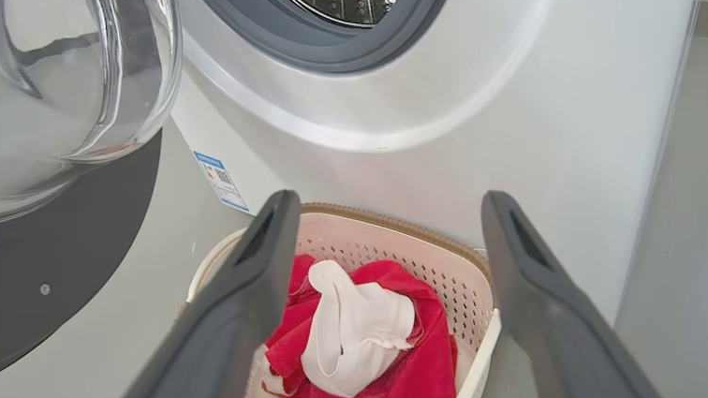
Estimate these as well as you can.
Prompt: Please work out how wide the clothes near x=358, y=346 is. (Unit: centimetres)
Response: 9.4 centimetres

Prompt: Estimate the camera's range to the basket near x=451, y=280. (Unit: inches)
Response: 19.6 inches

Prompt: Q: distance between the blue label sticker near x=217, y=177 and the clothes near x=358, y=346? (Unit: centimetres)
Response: 40.9 centimetres

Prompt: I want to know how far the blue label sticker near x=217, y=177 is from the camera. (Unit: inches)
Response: 28.7 inches

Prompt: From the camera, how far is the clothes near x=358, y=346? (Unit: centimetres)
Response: 42.9 centimetres

